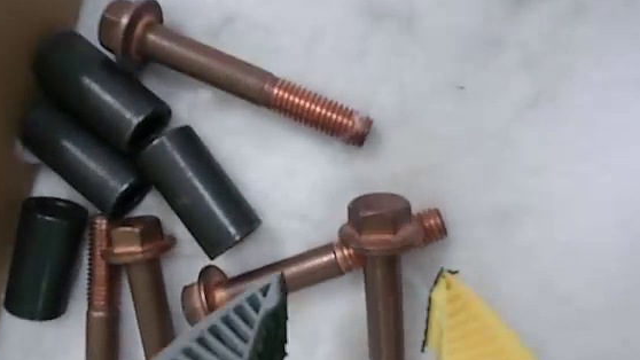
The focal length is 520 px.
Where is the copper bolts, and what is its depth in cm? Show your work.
Location: (232, 68)
Opposite edges: (101, 16), (361, 112)
Size in pixels = √((361 - 101)² + (112 - 16)²) = 277 px
True size ≈ 7.7 cm
Depth = focal length × true size / size in pixels = 520 × 7.7 / 277 = 14.5 cm
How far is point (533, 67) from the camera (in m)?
0.137
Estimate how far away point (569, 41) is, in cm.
13.4
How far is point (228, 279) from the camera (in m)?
0.163
